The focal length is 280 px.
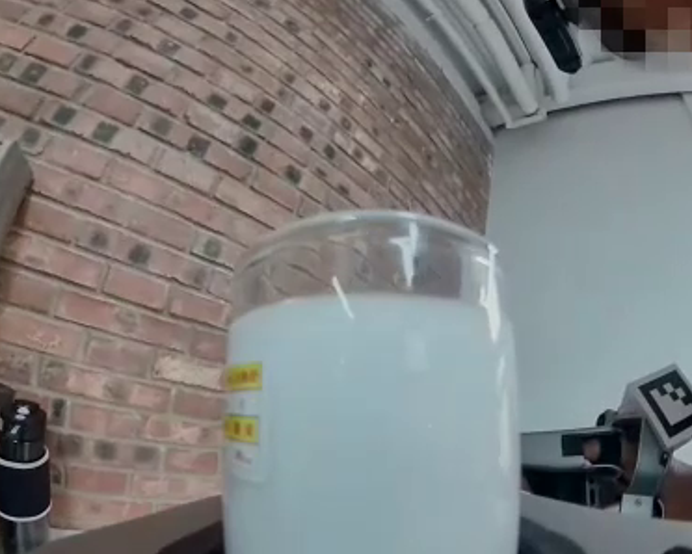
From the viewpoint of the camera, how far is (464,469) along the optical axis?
0.046 meters

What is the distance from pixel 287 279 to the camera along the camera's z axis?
0.065 meters

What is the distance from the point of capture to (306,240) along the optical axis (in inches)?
2.65

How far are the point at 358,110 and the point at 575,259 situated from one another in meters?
1.037

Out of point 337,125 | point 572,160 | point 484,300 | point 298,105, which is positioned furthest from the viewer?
point 572,160

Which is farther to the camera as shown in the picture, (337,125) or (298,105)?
(337,125)

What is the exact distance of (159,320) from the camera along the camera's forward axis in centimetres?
44.7

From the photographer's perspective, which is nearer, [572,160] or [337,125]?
[337,125]

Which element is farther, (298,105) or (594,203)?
(594,203)

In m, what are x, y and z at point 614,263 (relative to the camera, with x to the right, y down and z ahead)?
(1.100, -0.123, 0.907)

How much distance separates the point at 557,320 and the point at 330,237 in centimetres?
125.7

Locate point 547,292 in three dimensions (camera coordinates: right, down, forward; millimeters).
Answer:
(851, 30, 1039)

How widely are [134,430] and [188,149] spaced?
1.730ft

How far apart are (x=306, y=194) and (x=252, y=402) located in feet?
2.162

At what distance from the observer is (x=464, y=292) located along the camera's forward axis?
0.061 metres

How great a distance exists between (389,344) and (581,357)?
48.33 inches

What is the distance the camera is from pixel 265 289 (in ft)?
0.222

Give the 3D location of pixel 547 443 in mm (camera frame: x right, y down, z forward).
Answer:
(158, 121, 160)

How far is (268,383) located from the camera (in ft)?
0.188

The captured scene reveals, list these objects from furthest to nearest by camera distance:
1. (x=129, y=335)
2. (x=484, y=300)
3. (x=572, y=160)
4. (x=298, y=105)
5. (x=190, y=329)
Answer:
(x=572, y=160) → (x=298, y=105) → (x=190, y=329) → (x=129, y=335) → (x=484, y=300)

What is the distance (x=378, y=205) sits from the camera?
833mm

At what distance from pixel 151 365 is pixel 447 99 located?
4.799 ft

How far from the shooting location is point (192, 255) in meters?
0.500
